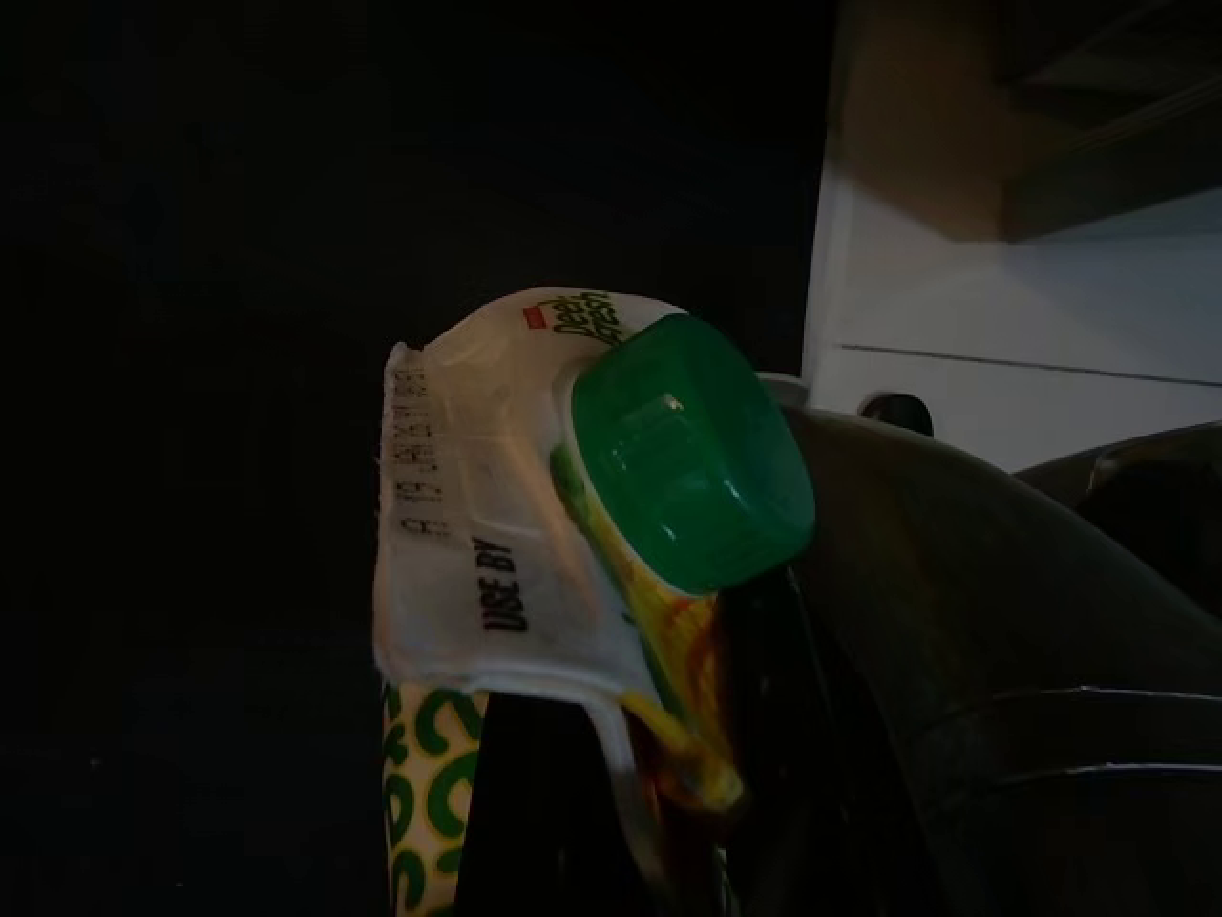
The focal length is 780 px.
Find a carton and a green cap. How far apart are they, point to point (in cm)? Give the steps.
Carton: at (506, 575), depth: about 6.5 cm
Green cap: at (684, 455), depth: about 6.7 cm
Gap across the image: about 1.8 cm
Depth gap = 6.7 - 6.5 = 0.2 cm
Total distance = sqrt(gap across the image^2 + depth gap^2) = sqrt(1.8^2 + 0.2^2) = 1.8 cm
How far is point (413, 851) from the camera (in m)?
0.080
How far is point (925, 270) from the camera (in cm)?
59.8
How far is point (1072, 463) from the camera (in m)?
0.302
